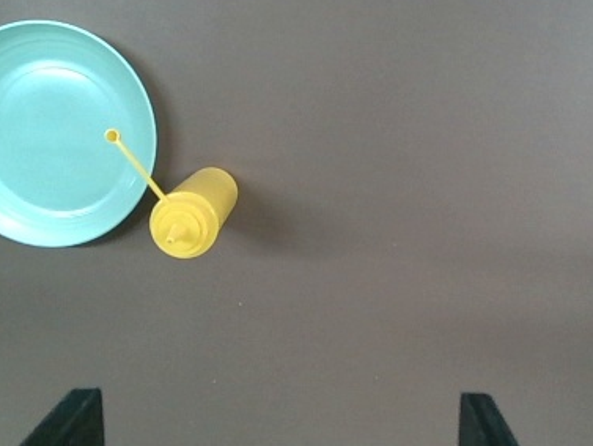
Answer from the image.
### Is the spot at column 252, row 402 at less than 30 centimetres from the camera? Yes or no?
no

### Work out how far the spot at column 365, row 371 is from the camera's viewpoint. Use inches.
Looks like 23.4 inches.

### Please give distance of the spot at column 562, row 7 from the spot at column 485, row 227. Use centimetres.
About 20.8 centimetres, straight-line.

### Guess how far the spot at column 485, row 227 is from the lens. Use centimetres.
55.7 centimetres.

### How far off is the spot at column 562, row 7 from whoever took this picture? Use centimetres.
I'd estimate 51.3 centimetres.

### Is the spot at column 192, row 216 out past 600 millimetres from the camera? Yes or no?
no

